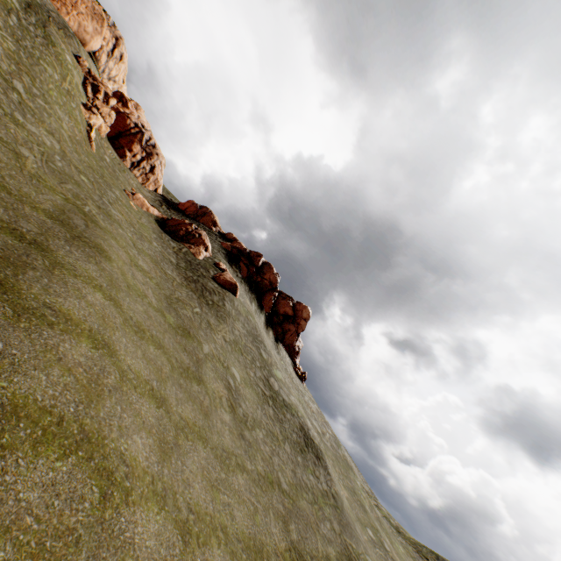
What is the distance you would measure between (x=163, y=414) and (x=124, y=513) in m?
3.86

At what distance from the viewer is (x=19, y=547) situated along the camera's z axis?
398 centimetres

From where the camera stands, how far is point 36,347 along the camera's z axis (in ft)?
20.2

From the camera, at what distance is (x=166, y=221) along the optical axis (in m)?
31.1

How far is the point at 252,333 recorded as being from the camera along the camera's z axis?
26.9 metres

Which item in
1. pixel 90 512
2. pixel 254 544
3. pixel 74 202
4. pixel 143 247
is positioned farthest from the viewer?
pixel 143 247

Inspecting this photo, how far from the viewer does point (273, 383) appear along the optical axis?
2405 cm

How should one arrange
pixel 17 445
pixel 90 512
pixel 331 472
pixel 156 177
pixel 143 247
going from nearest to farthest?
pixel 17 445, pixel 90 512, pixel 143 247, pixel 331 472, pixel 156 177

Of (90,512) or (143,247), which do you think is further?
(143,247)

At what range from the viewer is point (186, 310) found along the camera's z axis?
18438mm

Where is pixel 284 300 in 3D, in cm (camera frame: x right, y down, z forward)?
(67, 335, 4769)

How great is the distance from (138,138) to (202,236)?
660 inches

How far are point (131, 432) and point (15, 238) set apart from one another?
22.4 ft

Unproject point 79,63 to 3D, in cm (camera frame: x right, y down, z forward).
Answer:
(-1957, -2110, 2728)

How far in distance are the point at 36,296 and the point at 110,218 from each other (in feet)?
37.9

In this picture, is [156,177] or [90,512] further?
[156,177]

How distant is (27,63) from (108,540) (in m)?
27.1

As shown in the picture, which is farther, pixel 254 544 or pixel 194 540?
pixel 254 544

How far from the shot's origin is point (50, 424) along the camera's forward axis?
5.39m

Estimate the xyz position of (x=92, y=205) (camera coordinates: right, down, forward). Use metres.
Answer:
(-10.84, -4.32, 16.17)

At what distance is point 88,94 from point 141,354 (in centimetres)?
2964

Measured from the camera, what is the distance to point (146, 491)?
22.1ft

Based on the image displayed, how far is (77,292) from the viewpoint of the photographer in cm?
886
